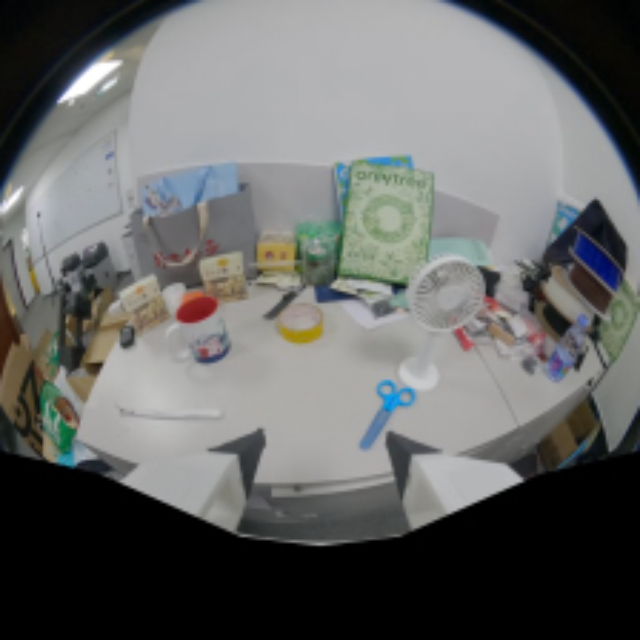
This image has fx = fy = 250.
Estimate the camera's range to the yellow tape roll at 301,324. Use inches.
~17.6 inches

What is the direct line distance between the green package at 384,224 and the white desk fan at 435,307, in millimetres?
~318 millimetres

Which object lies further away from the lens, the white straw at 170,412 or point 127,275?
point 127,275

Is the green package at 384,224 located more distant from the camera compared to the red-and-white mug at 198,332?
yes

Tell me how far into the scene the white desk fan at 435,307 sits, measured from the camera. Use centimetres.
~29.3 centimetres

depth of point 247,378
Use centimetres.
~38.8 centimetres

